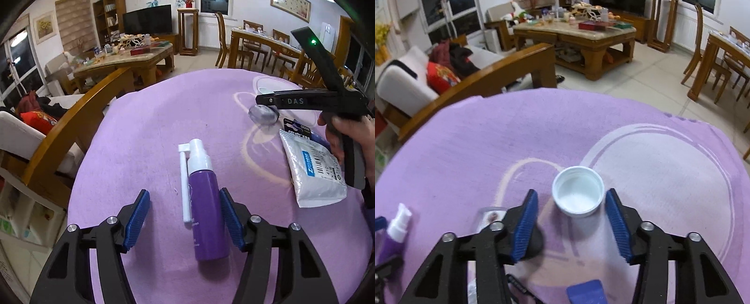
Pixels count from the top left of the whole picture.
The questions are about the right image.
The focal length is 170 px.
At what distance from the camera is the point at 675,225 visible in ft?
0.338

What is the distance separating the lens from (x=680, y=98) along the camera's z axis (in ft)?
4.666

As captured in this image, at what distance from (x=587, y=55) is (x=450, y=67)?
3.932 ft

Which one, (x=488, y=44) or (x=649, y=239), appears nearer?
(x=649, y=239)

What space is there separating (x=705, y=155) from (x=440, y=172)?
0.289 meters

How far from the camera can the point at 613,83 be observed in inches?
61.71

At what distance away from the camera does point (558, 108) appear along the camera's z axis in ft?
0.616

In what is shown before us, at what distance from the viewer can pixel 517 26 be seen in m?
1.866

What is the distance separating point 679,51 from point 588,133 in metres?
3.644

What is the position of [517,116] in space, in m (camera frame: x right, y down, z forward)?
(-0.052, -0.041, 0.187)

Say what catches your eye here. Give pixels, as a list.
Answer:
- spray bottle (395, 233)
- upturned white cap (578, 193)
- black packet (524, 296)

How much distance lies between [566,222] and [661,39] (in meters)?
3.569

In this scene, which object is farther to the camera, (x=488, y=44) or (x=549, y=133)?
(x=488, y=44)

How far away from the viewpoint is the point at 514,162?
0.153 metres

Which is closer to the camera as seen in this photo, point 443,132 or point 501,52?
point 443,132

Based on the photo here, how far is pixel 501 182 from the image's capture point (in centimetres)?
14.1

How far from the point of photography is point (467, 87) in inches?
23.17

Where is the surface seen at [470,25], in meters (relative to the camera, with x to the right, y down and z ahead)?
(-1.854, -2.511, 2.272)
